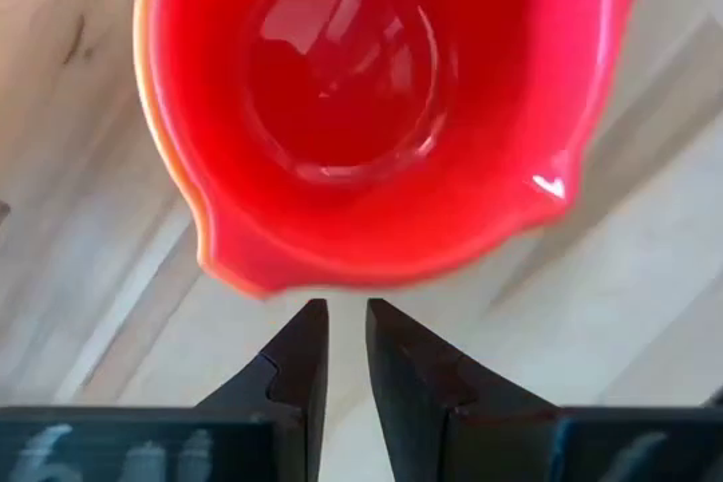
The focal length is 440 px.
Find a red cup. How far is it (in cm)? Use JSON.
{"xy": [371, 125], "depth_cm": 12.5}
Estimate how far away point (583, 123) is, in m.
0.078
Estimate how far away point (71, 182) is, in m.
0.126
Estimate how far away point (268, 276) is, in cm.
8.2
